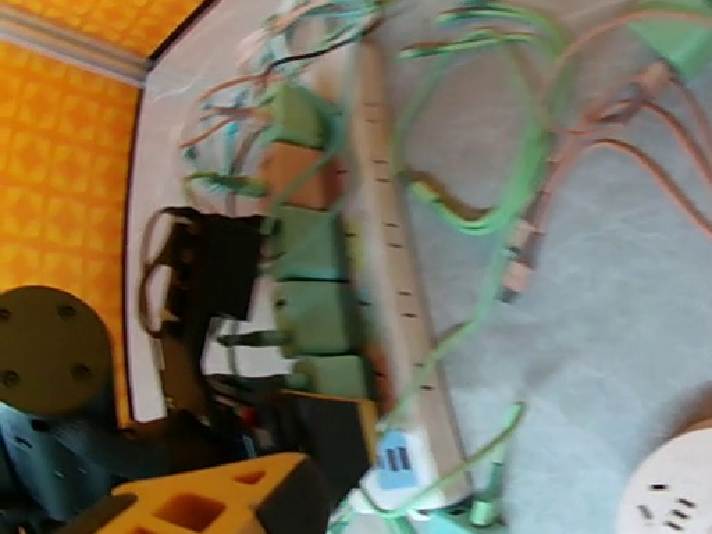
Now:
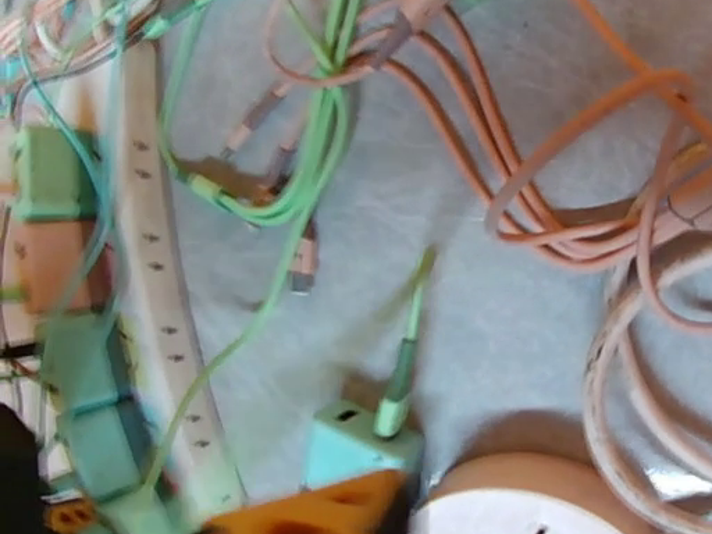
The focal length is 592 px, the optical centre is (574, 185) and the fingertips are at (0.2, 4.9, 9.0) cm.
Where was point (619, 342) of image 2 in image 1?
out of view
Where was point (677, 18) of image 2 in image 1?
out of view
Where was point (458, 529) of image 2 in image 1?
[679, 469]
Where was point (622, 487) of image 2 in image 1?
out of view
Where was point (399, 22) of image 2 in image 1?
[635, 95]
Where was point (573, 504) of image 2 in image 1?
out of view
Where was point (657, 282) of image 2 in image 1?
out of view
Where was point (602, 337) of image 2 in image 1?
out of view
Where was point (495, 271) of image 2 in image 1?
out of view
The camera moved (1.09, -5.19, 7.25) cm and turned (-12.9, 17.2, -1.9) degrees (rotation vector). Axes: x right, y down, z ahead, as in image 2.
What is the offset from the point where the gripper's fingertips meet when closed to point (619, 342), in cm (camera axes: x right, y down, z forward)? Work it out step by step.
In image 1: out of view, so can't triangulate
Estimated depth ≈ 18.4 cm
Right of the camera = (x - centre x) × depth / focal length = (619 - 574) × 18.4 / 592 = 1.4 cm
Down from the camera = (y - centre y) × depth / focal length = (342 - 185) × 18.4 / 592 = 4.9 cm
From the fingertips = (right, down, depth) - fingertips = (1.4, 4.9, 18.4) - (0.2, 4.9, 9.0) = (1.2, 0.0, 9.4) cm
If I closed now, would that point be between the fingertips? no
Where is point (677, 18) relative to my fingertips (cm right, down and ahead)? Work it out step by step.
In image 1: out of view, so can't triangulate
Estimated depth ≈ 18.7 cm
Right of the camera ≈ 3.4 cm
Down from the camera ≈ -5.5 cm
From the fingertips = (right, down, depth) - fingertips = (3.4, -5.5, 18.7) - (0.2, 4.9, 9.0) = (3.2, -10.4, 9.7) cm
If I closed now, would that point be between the fingertips? no
